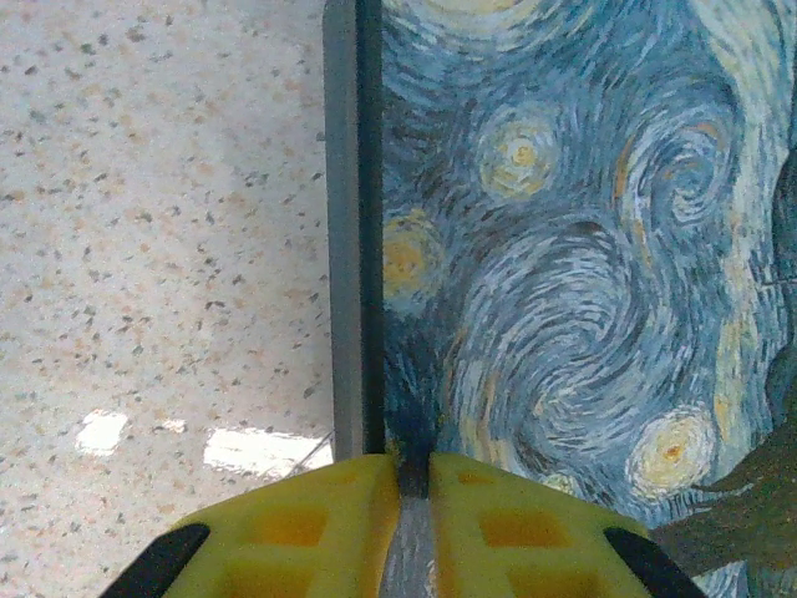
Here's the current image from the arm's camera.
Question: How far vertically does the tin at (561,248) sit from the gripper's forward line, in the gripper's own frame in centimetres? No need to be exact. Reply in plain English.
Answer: Roughly 4 centimetres up.

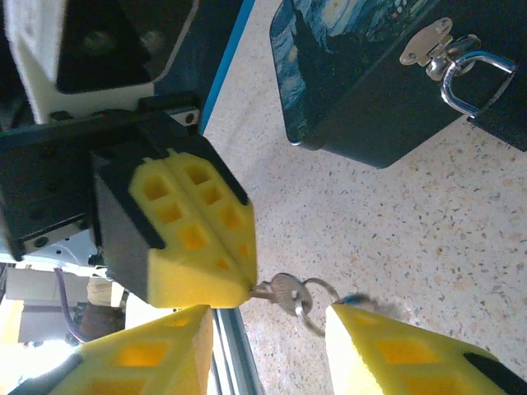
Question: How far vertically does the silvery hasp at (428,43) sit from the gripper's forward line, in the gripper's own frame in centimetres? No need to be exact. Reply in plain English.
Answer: Roughly 7 centimetres up.

